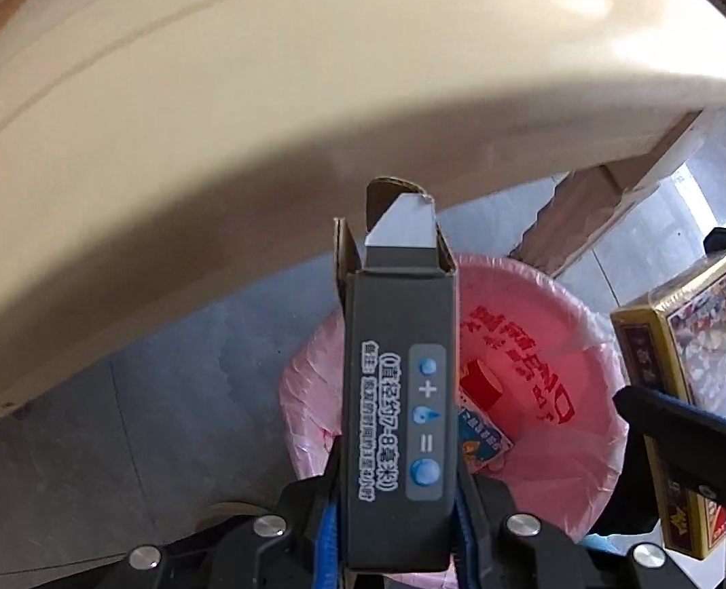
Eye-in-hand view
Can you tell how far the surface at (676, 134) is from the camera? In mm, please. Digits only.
226
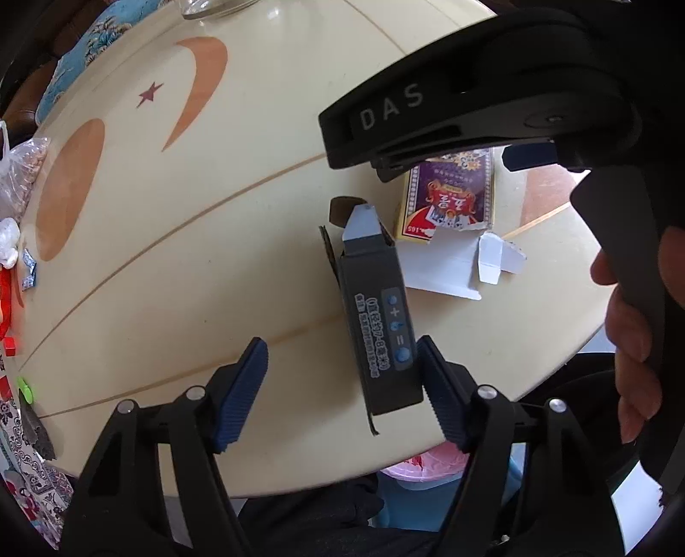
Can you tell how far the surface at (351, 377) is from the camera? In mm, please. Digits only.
153
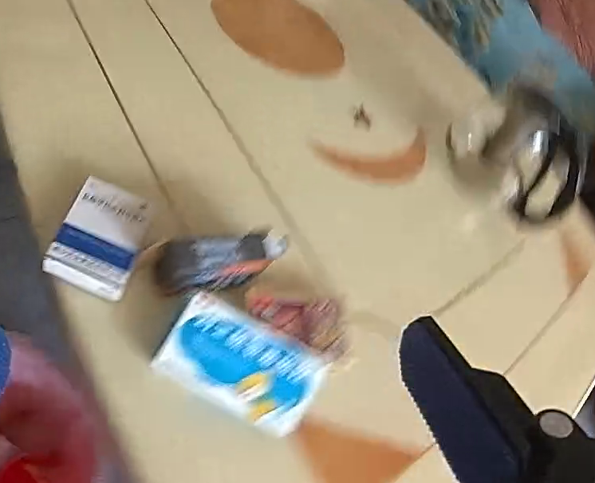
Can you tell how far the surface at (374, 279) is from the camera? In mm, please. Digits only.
456
